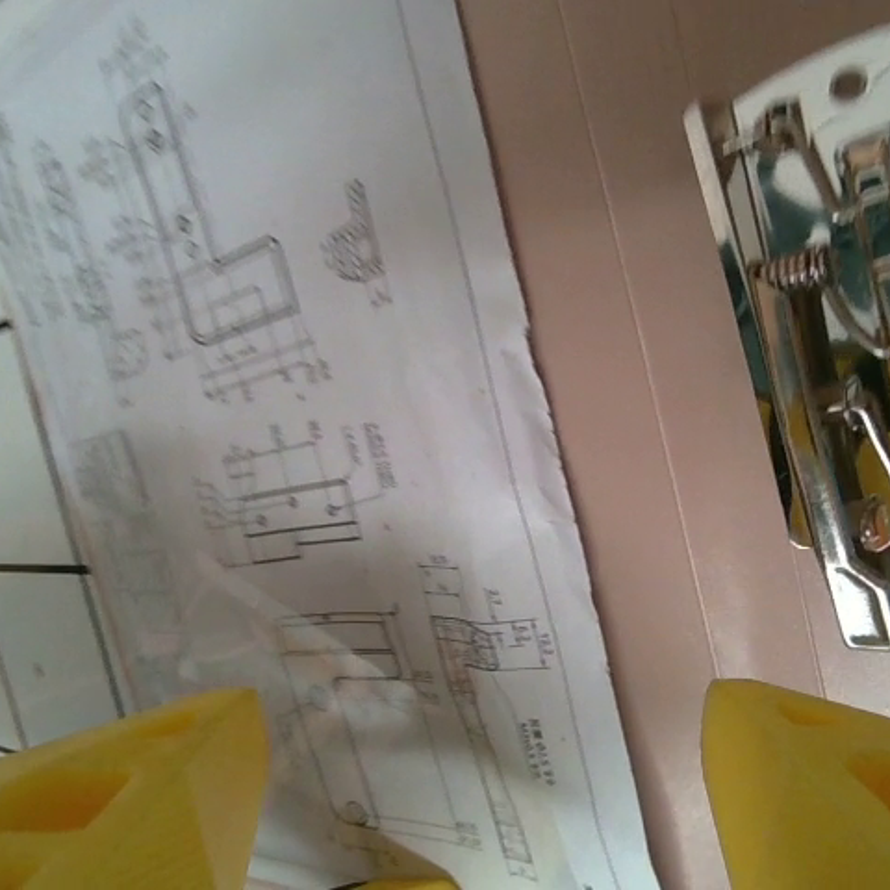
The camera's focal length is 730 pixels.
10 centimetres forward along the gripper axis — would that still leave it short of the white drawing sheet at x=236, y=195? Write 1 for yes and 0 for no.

1

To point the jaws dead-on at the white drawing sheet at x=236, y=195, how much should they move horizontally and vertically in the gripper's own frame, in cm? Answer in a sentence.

In the gripper's own frame, pointing the fingers straight at the white drawing sheet at x=236, y=195 calls for a shift of 6.5 centimetres to the left and 4.6 centimetres up.

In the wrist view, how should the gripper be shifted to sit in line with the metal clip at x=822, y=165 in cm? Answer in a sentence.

In its own frame, the gripper should go toward the metal clip by 5.9 centimetres to the right and 6.1 centimetres up.

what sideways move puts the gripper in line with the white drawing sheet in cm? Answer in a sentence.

With respect to the gripper tips, the lateral displacement of the white drawing sheet is 6.5 centimetres to the left.

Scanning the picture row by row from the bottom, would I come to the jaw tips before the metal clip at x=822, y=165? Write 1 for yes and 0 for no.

1.

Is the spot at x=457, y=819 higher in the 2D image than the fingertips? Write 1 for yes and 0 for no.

0.

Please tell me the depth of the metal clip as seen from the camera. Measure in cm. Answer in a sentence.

The camera sees the metal clip at a depth of 12.4 centimetres.

